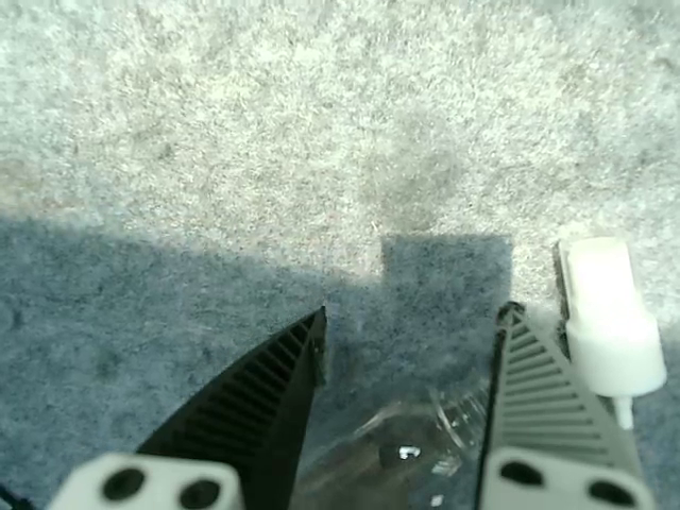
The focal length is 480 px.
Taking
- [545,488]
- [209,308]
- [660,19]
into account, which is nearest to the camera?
[545,488]

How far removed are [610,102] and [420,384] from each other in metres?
0.096

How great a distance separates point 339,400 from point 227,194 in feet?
0.243

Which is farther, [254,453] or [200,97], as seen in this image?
[200,97]

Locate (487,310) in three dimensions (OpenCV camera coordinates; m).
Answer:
(0.044, 0.017, 0.143)

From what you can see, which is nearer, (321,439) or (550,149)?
(550,149)

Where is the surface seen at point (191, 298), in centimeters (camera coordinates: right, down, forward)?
(-4.5, 1.3, 14.8)

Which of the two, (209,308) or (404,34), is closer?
(404,34)

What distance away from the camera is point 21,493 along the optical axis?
0.580ft

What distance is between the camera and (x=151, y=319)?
151 millimetres

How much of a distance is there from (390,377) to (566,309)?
0.056 m

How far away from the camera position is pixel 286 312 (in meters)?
0.147

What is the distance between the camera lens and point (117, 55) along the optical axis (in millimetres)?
128

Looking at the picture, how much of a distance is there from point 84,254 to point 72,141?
0.033m

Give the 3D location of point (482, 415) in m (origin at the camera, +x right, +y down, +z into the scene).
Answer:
(0.046, 0.051, 0.154)

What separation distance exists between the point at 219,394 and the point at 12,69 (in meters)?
0.107

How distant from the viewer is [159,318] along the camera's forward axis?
150mm

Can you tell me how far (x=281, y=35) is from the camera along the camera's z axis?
12.4 cm

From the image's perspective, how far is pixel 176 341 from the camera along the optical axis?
153 millimetres

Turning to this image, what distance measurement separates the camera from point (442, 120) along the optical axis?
127 millimetres

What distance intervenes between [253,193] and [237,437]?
0.070m

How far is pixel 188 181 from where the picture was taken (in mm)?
136

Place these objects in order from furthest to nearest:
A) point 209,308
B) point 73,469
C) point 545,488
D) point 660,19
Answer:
point 73,469, point 209,308, point 660,19, point 545,488
